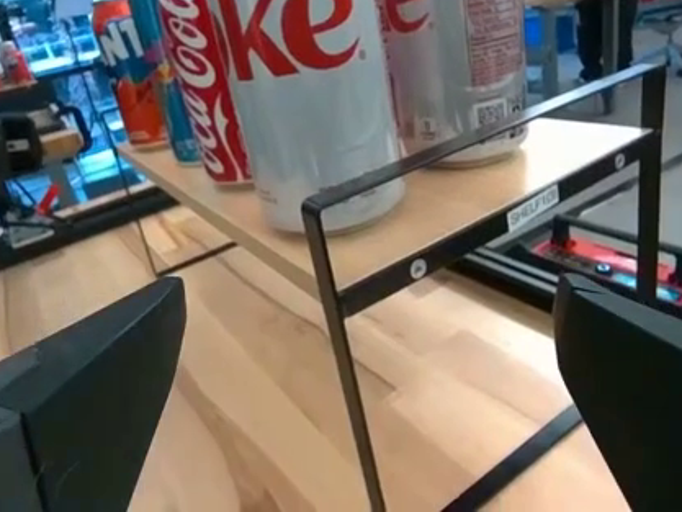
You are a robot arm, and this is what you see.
**Question:** Distance and direction, both horizontal and vertical, from the gripper's aim to the silver Diet Coke can? (Unit: meters) Digits only. Use signs: + is right and down.
**Answer:** [-0.019, -0.036]

